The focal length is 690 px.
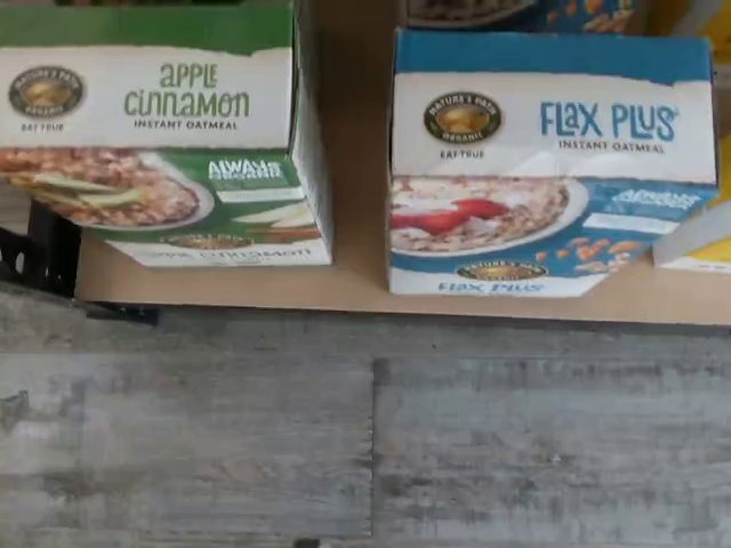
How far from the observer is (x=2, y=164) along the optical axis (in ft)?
0.897

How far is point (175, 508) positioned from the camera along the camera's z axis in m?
0.523

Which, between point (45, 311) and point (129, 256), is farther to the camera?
point (45, 311)

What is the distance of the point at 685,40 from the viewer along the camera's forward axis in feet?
0.885

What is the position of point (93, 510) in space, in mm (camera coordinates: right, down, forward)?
(-213, 170, 525)

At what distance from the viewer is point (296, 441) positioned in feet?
1.724

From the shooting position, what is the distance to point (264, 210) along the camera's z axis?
1.069 feet

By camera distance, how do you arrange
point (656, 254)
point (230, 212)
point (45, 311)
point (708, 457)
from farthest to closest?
1. point (45, 311)
2. point (708, 457)
3. point (656, 254)
4. point (230, 212)

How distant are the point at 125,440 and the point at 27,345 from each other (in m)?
0.109

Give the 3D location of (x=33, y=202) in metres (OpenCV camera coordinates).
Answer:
(-0.207, -0.051, 0.421)

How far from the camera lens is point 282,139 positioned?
0.265 metres

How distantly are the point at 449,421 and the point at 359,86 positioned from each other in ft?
0.835

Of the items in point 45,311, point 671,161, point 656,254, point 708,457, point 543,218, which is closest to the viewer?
point 671,161

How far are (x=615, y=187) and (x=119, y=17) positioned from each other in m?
0.205

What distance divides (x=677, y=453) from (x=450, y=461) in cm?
16.8

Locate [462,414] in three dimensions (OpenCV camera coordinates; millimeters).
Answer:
(66, 97, 523)

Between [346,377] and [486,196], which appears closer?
[486,196]

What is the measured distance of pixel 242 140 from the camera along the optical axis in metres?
0.265

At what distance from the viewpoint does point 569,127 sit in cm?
25.9

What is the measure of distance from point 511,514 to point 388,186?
332 mm

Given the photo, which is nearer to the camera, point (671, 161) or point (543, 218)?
point (671, 161)

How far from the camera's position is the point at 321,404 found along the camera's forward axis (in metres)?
0.528

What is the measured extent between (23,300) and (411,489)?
0.338 m
